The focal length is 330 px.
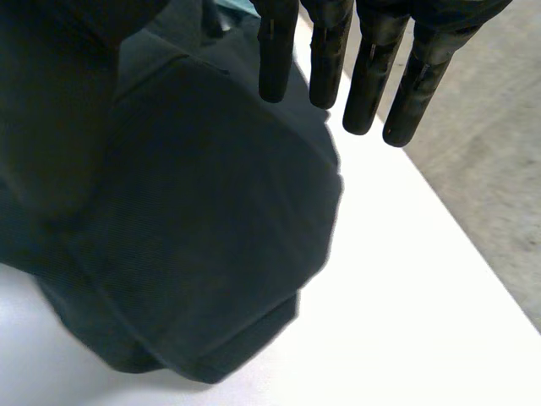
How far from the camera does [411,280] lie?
0.382 metres

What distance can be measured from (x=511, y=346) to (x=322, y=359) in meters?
0.368

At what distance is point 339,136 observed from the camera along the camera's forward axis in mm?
512

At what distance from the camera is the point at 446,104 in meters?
0.644

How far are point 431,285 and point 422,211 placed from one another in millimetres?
171

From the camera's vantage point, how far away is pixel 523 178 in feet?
1.845

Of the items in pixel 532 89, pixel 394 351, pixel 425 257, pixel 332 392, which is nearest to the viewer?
pixel 332 392

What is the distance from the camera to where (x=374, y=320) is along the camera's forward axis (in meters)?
0.299

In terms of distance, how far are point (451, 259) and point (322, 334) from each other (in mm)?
342

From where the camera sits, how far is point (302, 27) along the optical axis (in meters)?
0.818

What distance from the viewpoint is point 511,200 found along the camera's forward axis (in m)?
0.574

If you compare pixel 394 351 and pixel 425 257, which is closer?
pixel 394 351

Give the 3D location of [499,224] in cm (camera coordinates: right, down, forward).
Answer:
(41.3, 4.3, 58.8)

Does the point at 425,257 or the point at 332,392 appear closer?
the point at 332,392

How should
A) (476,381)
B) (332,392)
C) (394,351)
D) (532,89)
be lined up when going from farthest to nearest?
(532,89) → (476,381) → (394,351) → (332,392)

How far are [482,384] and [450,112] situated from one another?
48.5 cm

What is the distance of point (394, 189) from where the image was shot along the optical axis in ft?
1.722

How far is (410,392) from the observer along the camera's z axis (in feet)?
0.893

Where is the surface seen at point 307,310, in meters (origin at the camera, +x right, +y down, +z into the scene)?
(0.031, 0.085, 0.257)

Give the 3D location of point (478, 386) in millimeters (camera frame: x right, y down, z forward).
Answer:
(216, 191, 337)

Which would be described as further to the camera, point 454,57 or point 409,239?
point 454,57

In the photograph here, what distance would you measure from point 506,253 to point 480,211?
0.270 ft

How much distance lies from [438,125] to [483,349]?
0.428 m
